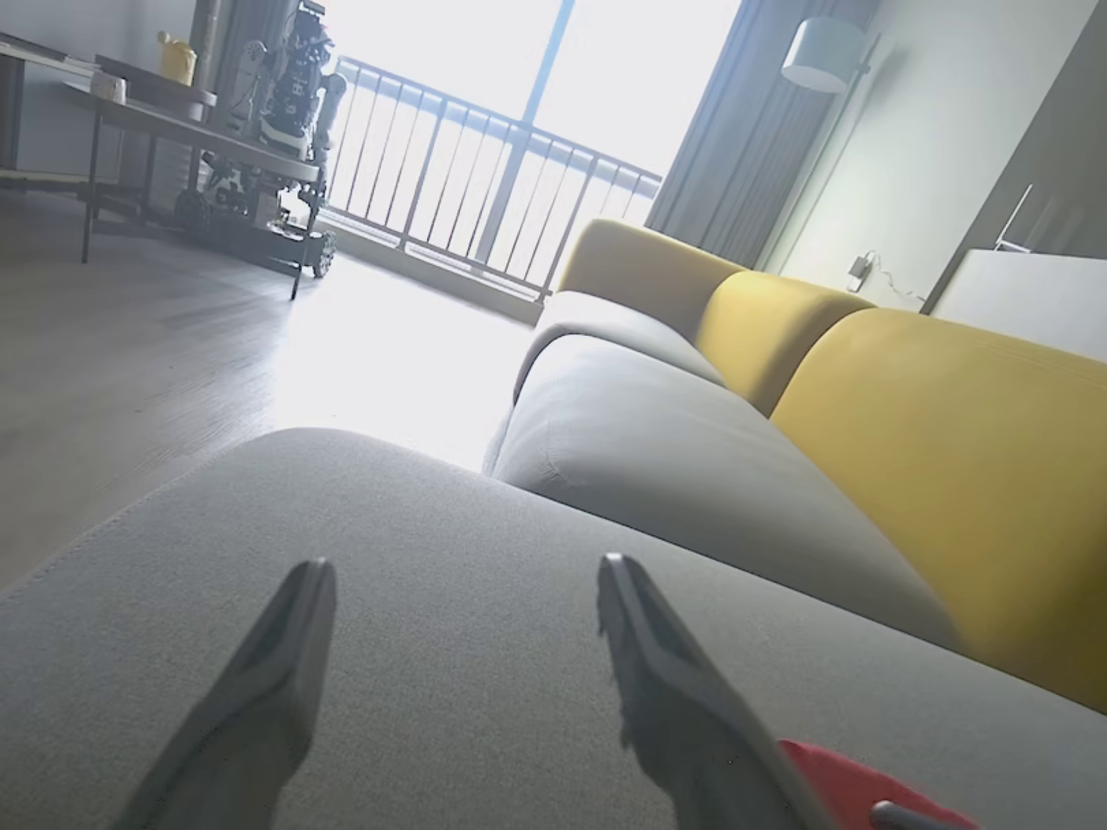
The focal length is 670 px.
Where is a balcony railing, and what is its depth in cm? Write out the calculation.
Pixel: (457, 182)
Opposite edges: (447, 264), (502, 115)
Size in pixels = √((502 - 447)² + (264 - 115)²) = 159 px
Actual size ≈ 79.9 cm
Depth = focal length × actual size / size in pixels = 670 × 79.9 / 159 = 336.7 cm
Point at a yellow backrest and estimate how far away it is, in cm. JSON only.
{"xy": [1100, 503], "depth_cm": 69.6}
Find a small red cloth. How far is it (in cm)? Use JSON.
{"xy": [852, 786], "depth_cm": 24.8}
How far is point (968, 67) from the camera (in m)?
1.91
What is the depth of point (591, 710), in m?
0.33
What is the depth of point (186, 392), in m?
1.42
